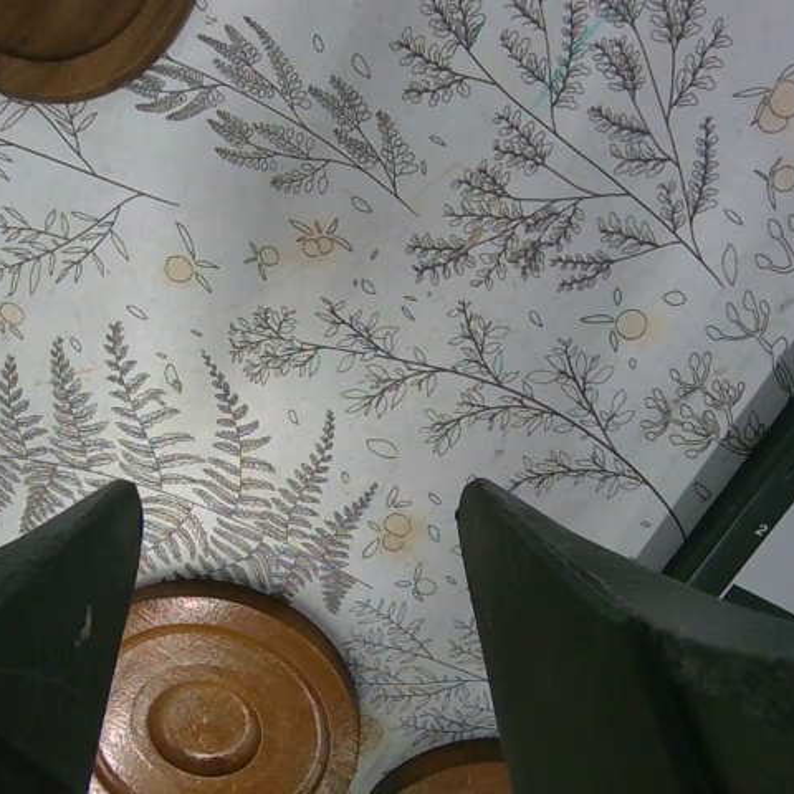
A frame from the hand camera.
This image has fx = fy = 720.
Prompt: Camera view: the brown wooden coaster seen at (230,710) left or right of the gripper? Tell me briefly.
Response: The brown wooden coaster seen at (230,710) is positioned to the gripper's left.

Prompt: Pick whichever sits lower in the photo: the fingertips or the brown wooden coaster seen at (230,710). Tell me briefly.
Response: In the photo, the brown wooden coaster seen at (230,710) appears lower than the fingertips.

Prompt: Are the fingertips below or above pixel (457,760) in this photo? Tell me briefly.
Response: In the photo, the fingertips are above pixel (457,760).

